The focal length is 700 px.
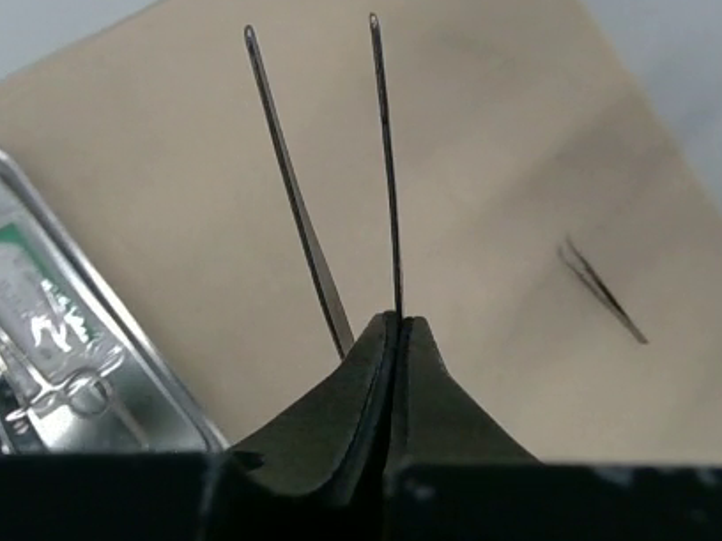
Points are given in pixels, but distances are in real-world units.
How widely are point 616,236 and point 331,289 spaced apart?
0.809 ft

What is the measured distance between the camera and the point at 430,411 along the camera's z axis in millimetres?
91

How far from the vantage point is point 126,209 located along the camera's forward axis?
42.9 cm

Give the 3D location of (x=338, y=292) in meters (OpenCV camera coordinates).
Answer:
(-0.014, 0.014, 0.467)

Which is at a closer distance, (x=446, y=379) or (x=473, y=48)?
(x=446, y=379)

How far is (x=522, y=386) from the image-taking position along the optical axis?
1.661ft

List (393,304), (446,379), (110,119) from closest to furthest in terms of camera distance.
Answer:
(446,379), (110,119), (393,304)

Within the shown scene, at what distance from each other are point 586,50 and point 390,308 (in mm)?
281

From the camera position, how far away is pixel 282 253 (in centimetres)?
45.8

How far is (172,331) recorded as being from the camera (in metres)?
0.43

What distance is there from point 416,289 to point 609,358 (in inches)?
6.86

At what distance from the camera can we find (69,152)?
422mm

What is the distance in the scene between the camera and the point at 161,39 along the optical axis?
447 mm

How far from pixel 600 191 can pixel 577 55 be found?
0.12 meters

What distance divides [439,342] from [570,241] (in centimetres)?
14.1

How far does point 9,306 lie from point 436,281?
0.26m

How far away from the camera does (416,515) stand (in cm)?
3.2

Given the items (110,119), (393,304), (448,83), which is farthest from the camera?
(448,83)

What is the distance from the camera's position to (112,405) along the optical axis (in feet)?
1.35

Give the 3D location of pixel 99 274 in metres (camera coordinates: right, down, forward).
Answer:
(-0.148, 0.002, 0.412)

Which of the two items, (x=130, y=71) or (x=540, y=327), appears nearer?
(x=130, y=71)

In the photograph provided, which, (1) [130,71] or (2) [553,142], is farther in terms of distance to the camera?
(2) [553,142]

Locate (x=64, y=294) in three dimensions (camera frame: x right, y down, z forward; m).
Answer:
(-0.165, 0.013, 0.408)
